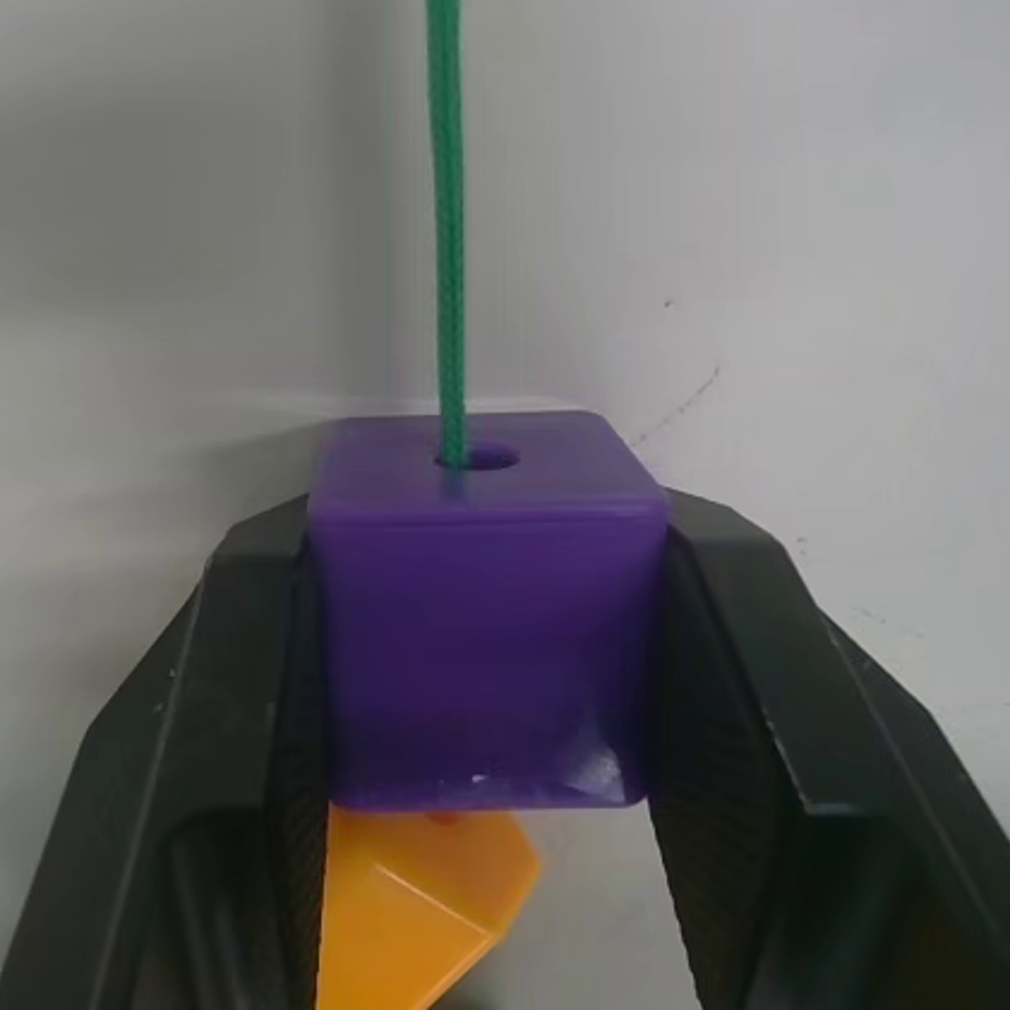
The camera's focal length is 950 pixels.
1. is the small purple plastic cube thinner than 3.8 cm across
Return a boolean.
True
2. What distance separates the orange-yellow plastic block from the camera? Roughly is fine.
The depth is 10 cm.
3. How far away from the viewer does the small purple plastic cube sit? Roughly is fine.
I'd say 8 cm.
